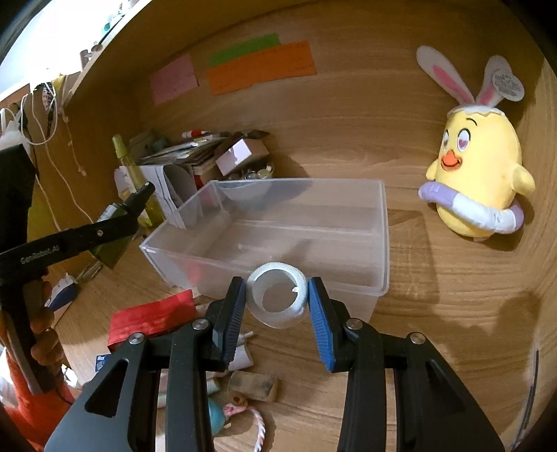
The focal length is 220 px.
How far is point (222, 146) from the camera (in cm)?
33.9
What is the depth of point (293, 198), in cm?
29.4
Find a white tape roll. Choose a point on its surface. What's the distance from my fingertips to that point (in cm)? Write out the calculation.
Where the fingertips would meet: pixel (276, 290), depth ~ 12.9 cm
White tape roll: pixel (278, 296), depth ~ 13.0 cm
Ahead = object depth - fingertip depth = 13.0 - 12.9 = 0.1 cm
Right of the fingertips ~ 0.1 cm
Down from the fingertips ~ 0.4 cm
Distance = sqrt(ahead**2 + right**2 + down**2) = sqrt(0.1**2 + 0.1**2 + 0.4**2) = 0.4 cm
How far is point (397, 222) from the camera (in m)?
0.275
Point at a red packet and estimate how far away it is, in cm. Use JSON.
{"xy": [150, 319], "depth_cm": 20.0}
